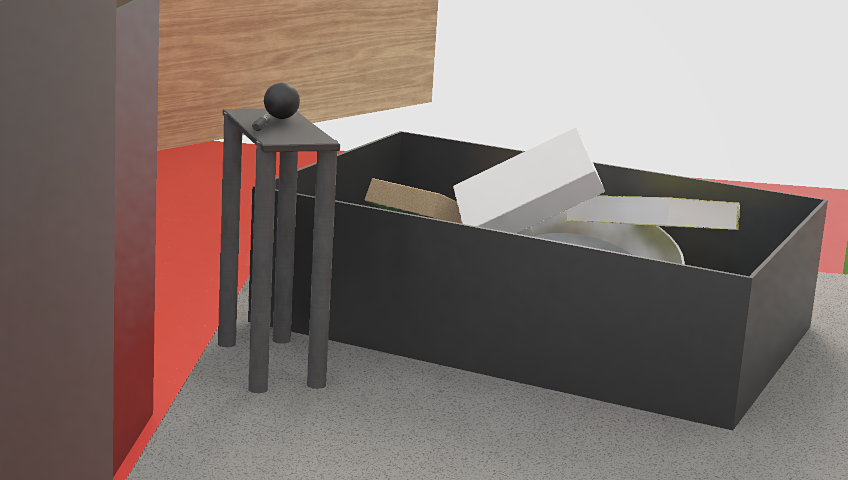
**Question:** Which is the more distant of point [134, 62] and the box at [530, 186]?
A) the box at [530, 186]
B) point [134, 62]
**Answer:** B

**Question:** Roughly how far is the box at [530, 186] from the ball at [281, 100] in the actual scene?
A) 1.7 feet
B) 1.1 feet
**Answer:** B

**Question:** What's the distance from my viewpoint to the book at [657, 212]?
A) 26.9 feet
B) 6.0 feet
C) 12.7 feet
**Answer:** B

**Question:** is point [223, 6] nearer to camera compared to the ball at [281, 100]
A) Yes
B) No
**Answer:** B

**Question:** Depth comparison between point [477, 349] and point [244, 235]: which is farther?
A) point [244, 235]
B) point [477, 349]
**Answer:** A

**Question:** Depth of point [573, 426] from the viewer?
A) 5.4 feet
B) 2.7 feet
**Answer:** A

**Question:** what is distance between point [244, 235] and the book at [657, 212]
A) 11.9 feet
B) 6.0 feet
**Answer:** A

